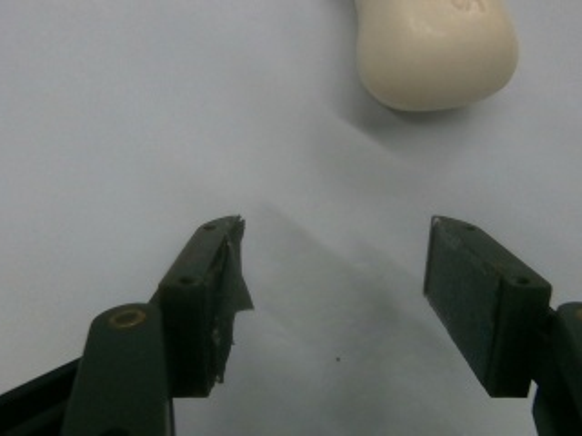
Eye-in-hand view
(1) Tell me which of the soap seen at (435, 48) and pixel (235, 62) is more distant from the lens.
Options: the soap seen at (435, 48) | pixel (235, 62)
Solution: pixel (235, 62)
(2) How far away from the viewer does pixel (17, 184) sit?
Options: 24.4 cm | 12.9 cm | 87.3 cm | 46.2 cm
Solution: 12.9 cm
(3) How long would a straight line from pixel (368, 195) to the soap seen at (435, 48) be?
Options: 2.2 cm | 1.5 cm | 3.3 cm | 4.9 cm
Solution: 4.9 cm
